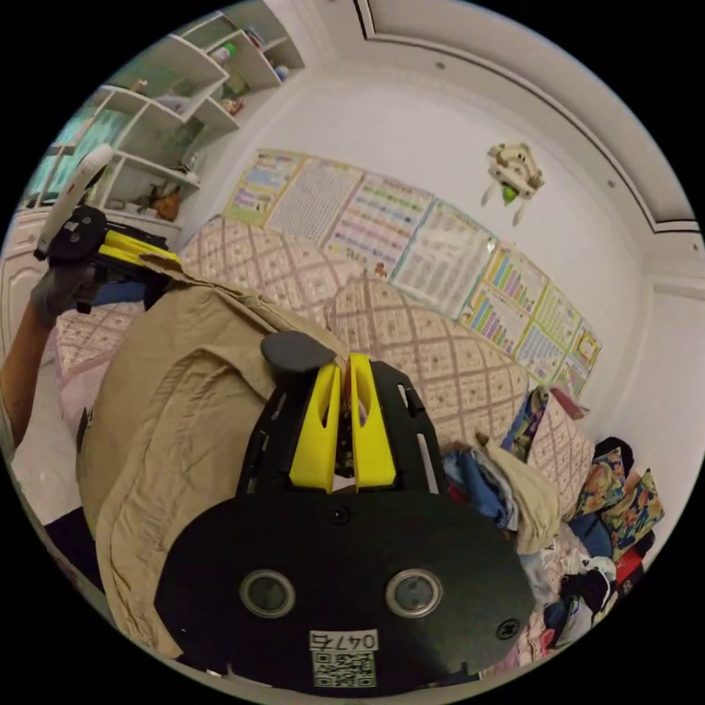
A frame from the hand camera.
depth of the point at (x=338, y=255)
Reply in plain English.
It's about 35.4 inches away.
From the point at (x=408, y=211), how far is the point at (x=439, y=420)? Reply in plain English.
Just about 45.1 inches.
In this picture, how far from the camera is the point at (x=408, y=211)? Reply in plain English.
40.0 inches from the camera.
